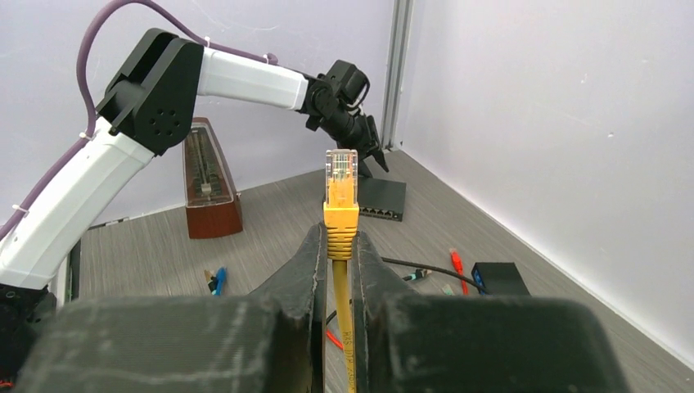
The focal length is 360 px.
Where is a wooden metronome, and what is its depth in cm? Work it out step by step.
Pixel: (213, 202)
Endpoints: (202, 118), (216, 236)
Size in pixels = √((216 − 202)² + (236 − 118)²) = 119 px
Actual size ≈ 20.6 cm
Distance from the camera = focal length × actual size ÷ size in pixels = 360 × 20.6 ÷ 119 = 62.3 cm
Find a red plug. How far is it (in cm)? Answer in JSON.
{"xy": [456, 261], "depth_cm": 59.6}
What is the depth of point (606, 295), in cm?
55.6
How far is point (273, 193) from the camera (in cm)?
74.5
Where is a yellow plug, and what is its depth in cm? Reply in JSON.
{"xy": [340, 206], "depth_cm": 13.2}
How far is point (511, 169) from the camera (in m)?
0.658
